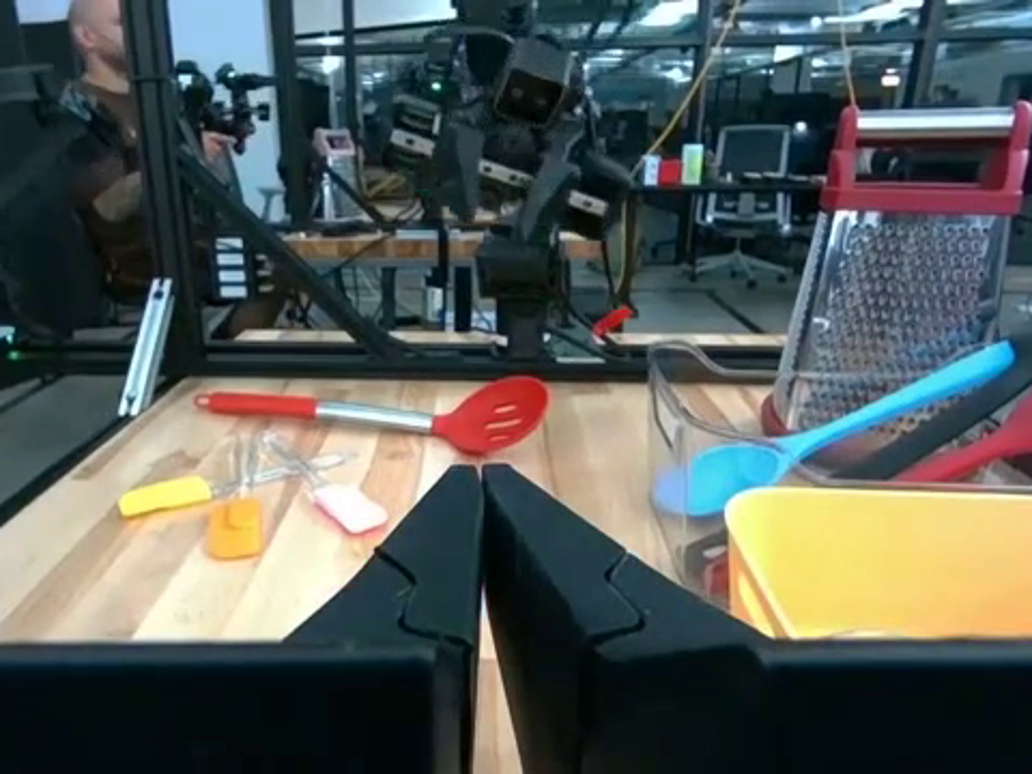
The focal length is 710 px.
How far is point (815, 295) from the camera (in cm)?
51.7
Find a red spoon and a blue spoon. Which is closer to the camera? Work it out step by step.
Red spoon: at (497, 418), depth ≈ 57.9 cm
Blue spoon: at (736, 469), depth ≈ 43.2 cm
Comparison: 43.2 < 57.9
Closer: blue spoon
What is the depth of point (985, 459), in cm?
40.5
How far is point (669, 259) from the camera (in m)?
3.92
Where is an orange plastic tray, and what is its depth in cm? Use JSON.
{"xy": [854, 560], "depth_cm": 33.8}
